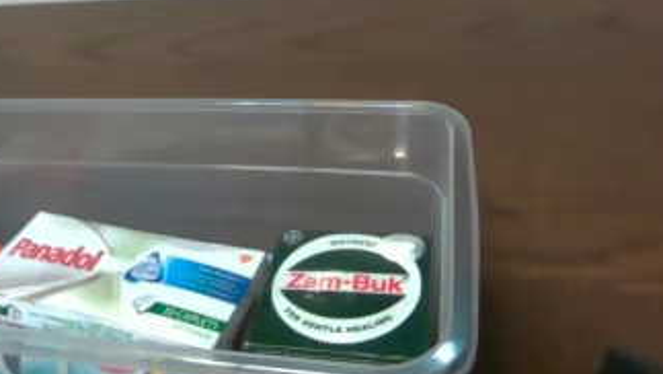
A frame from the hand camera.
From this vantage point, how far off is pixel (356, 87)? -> 468 mm
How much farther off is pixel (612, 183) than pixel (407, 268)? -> 115 mm
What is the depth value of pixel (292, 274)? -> 262 mm
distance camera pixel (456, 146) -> 246 mm
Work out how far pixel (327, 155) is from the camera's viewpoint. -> 294 mm
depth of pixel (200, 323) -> 244 mm
